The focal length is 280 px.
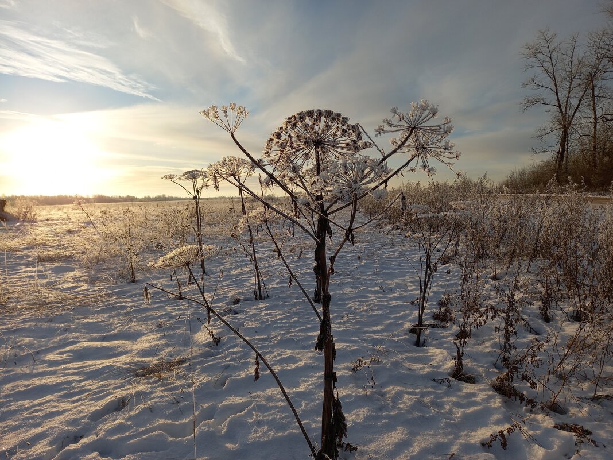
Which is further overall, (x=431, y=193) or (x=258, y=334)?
(x=431, y=193)

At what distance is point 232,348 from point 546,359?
388 centimetres

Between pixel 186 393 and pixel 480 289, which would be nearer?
pixel 186 393

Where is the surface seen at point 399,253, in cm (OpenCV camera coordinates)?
(284, 72, 853)

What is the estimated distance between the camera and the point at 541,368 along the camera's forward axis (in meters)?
3.18

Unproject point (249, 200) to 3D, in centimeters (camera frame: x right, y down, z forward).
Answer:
(-345, -177, 1695)

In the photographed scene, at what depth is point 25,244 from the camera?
34.5 feet

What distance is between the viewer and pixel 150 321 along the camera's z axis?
4734 millimetres

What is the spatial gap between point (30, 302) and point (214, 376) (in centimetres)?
473

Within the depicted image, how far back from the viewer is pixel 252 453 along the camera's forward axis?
7.36 feet

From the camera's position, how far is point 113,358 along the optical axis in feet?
12.0

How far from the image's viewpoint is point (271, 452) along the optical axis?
2258 mm

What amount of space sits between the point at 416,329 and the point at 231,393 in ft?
8.63

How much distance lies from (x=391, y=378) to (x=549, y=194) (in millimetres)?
7264

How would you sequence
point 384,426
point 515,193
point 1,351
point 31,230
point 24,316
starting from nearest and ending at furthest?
point 384,426 < point 1,351 < point 24,316 < point 515,193 < point 31,230

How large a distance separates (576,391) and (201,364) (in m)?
4.06

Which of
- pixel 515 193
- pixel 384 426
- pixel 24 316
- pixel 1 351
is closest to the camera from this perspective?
pixel 384 426

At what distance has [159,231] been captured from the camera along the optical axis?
11.8 meters

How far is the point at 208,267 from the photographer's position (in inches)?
322

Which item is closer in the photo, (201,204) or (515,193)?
(515,193)

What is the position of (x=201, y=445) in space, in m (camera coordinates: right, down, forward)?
(-0.87, 1.78, 2.32)

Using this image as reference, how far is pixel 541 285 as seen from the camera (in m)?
4.76

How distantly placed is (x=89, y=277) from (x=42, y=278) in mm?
1186
